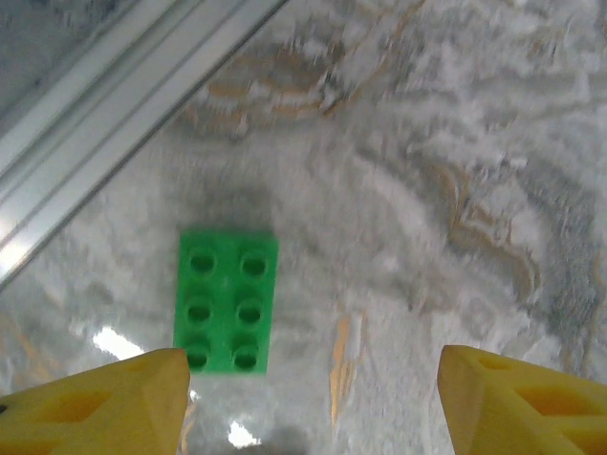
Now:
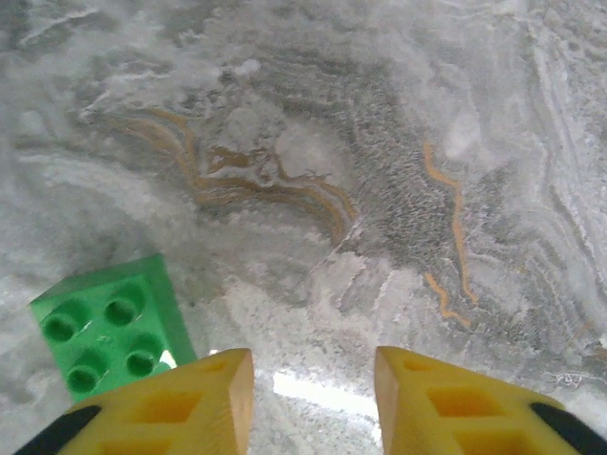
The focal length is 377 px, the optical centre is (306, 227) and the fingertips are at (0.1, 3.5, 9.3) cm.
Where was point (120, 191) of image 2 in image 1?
[405, 211]
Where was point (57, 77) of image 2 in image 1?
[405, 119]
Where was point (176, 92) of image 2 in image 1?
[471, 159]
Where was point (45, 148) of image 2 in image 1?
[374, 160]
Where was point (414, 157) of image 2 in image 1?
[587, 261]
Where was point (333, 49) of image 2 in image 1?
[571, 171]
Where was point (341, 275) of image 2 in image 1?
[512, 326]
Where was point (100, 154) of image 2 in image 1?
[406, 180]
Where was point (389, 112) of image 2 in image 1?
[585, 225]
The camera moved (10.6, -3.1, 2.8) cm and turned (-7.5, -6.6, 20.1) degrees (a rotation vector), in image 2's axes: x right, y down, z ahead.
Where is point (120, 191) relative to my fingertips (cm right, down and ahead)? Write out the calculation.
In image 1: (405, 211)
Lens distortion: small
Corrected for the turn = (405, 211) rotated by (7.5, 6.6, -20.1) degrees = (434, 117)
Disparity in x = 434 - 120 = 314 px
Pixels from centre = 434 - 306 = 128 px
Depth = (focal length × move right - pixels from centre × move ahead) / disparity = (377 × 10.6 - 128 × 2.8) / 314 = (3996.2 - 358.4) / 314 = 3637.8 / 314 = 11.6 cm
Right of the camera = (x - centre x) × depth / focal length = (120 - 306) × 11.6 / 377 = -5.7 cm
Down from the camera = (y - centre y) × depth / focal length = (191 - 227) × 11.6 / 377 = -1.1 cm
Offset = (right, down, depth) - fingertips = (-5.7, -1.1, 11.6) - (0.1, 3.5, 9.3) = (-5.8, -4.6, 2.3) cm
Would the fingertips close on that exact spot? no
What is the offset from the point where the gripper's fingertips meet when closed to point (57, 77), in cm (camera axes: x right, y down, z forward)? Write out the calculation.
In image 1: (405, 119)
Lens distortion: small
Corrected for the turn = (405, 119) rotated by (7.5, 6.6, -20.1) degrees = (402, 21)
Disparity in x = 402 - 57 = 345 px
Pixels from centre = 402 - 306 = 96 px
Depth = (focal length × move right - pixels from centre × move ahead) / disparity = (377 × 10.6 - 96 × 2.8) / 345 = (3996.2 - 268.8) / 345 = 3727.4 / 345 = 10.8 cm
Right of the camera = (x - centre x) × depth / focal length = (57 - 306) × 10.8 / 377 = -7.1 cm
Down from the camera = (y - centre y) × depth / focal length = (77 - 227) × 10.8 / 377 = -4.3 cm
Offset = (right, down, depth) - fingertips = (-7.1, -4.3, 10.8) - (0.1, 3.5, 9.3) = (-7.2, -7.8, 1.5) cm
Would the fingertips close on that exact spot? no
